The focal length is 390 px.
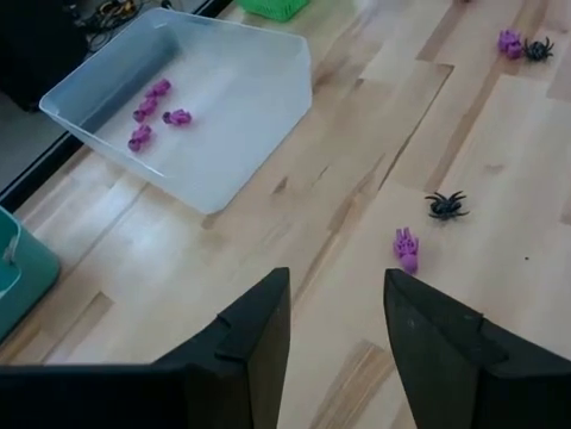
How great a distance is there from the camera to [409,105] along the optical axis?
366 millimetres

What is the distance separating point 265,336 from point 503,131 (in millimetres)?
327

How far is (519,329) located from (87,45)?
300.0 centimetres

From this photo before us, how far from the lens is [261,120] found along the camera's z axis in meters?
0.41

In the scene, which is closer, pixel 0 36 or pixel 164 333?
pixel 164 333

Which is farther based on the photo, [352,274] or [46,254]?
[46,254]

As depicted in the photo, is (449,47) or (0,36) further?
(0,36)

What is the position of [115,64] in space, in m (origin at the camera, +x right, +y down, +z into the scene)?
(-0.206, -0.181, 0.476)

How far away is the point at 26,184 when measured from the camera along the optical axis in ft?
1.48

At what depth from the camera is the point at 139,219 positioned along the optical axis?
382mm

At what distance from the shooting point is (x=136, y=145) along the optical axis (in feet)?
1.42

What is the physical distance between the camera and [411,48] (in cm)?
41.1

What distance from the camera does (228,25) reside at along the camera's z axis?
0.41 metres

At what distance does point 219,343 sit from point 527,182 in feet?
0.99

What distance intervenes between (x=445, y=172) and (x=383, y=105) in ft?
0.33

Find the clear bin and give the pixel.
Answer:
(258, 113)

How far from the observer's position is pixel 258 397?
0.214ft

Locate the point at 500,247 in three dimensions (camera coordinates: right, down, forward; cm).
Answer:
(15.4, 2.3, 26.7)
